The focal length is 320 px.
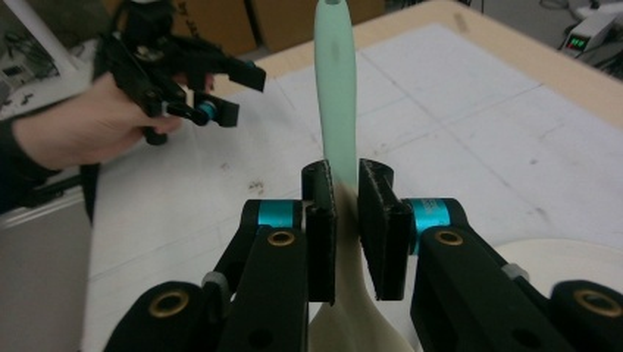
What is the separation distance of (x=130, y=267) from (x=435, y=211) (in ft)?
0.95

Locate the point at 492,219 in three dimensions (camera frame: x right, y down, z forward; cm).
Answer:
(14.7, 3.4, 25.6)

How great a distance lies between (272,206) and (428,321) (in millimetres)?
46

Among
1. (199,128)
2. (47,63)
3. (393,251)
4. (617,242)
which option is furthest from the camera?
(47,63)

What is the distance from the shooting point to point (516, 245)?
22.7 cm

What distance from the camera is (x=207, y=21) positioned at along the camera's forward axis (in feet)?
5.23

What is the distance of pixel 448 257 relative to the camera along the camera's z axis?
6.2 cm

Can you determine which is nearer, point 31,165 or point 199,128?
point 31,165

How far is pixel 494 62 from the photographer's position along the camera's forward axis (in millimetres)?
394

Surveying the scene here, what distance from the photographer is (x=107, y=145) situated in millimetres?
307

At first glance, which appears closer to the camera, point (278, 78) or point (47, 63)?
point (278, 78)

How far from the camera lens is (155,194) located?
33.8 cm

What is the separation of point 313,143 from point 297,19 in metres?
1.52

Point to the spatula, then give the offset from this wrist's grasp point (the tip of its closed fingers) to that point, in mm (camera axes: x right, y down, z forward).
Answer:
[335, 88], offset (0, -41, 6)

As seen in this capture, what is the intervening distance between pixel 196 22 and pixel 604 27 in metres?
1.79

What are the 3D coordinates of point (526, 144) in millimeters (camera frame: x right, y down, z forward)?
(205, -31, 300)

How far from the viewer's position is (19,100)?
161.9 centimetres

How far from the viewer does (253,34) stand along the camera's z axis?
175.7 centimetres
